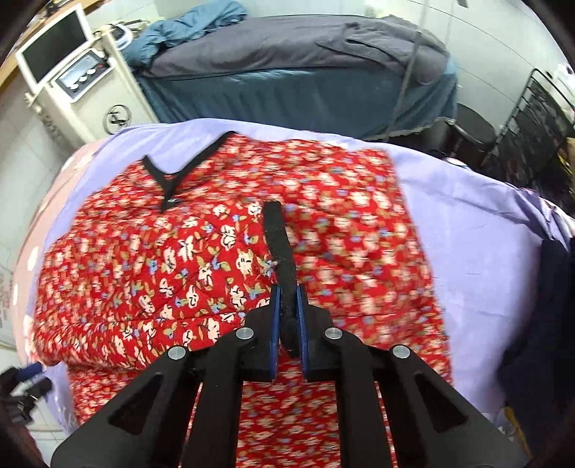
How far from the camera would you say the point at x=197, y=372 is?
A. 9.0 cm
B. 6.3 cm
B.
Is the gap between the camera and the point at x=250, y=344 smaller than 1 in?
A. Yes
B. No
B.
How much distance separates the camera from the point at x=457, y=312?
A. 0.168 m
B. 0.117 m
A.
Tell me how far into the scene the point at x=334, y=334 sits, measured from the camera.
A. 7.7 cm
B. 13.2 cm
A.
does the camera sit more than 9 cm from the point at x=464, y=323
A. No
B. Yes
B.
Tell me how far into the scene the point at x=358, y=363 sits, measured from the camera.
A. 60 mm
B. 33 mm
A.
